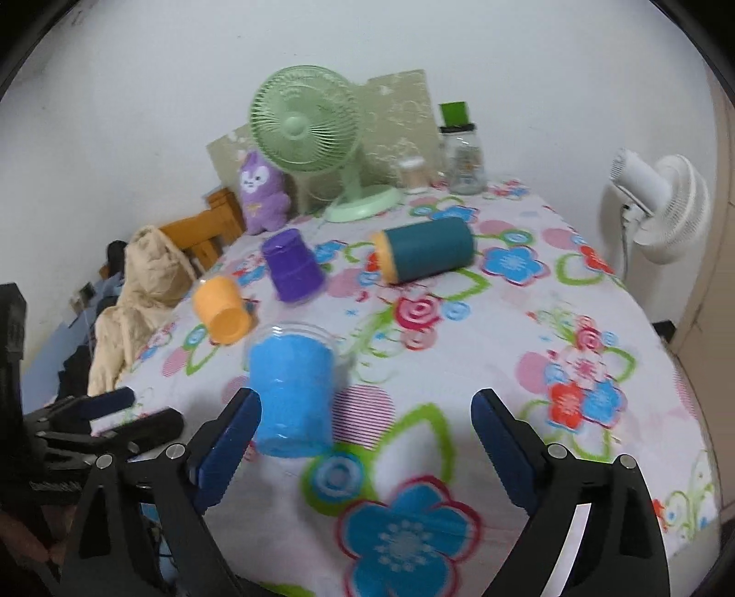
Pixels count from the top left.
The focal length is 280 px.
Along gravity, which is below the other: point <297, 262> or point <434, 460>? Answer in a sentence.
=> Point <434, 460> is lower.
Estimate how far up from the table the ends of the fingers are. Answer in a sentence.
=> The drop is 0.074 meters.
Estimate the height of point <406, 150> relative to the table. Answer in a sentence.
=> Its height is 0.089 meters.
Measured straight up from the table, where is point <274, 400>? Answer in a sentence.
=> It's 0.055 meters up.
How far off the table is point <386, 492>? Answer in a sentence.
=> It's 0.000 meters up.
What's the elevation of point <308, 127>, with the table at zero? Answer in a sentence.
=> Its height is 0.200 meters.
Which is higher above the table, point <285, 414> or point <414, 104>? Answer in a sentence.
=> Point <414, 104> is higher.
